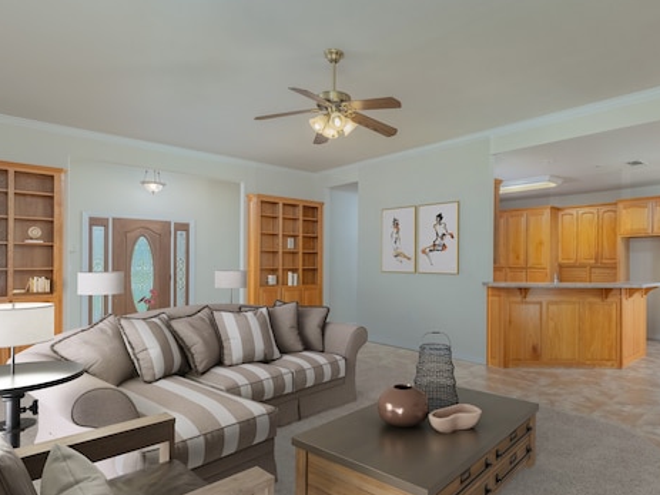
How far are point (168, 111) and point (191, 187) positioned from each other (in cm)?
338

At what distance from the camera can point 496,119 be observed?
4699mm

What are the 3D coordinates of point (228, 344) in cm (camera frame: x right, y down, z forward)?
(-74, 73, 341)

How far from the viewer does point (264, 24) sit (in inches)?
121

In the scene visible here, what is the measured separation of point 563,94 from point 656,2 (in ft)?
4.75

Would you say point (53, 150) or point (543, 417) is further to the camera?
point (53, 150)

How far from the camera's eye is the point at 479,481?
2.01m

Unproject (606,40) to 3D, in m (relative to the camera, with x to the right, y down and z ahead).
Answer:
(1.96, -1.46, 2.99)

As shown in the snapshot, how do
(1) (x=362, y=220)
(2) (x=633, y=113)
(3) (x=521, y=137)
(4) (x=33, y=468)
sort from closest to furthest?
(4) (x=33, y=468) < (2) (x=633, y=113) < (3) (x=521, y=137) < (1) (x=362, y=220)

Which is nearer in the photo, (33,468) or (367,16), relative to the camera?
(33,468)

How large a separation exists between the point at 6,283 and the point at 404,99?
482 centimetres

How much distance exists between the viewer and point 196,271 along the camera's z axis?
8.15 m

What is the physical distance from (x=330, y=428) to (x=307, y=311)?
1900mm

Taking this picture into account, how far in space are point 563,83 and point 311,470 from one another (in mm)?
3644

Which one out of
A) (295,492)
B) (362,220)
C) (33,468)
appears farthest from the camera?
(362,220)

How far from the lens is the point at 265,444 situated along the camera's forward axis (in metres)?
2.53

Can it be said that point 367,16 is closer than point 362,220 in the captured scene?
Yes

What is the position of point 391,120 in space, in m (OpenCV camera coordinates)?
(0.69, -1.38, 4.86)

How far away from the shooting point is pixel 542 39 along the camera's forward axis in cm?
303

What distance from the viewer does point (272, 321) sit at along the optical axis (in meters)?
3.90

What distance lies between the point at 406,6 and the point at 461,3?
33 centimetres

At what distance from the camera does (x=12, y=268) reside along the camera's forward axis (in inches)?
209

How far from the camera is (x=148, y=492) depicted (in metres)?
1.63
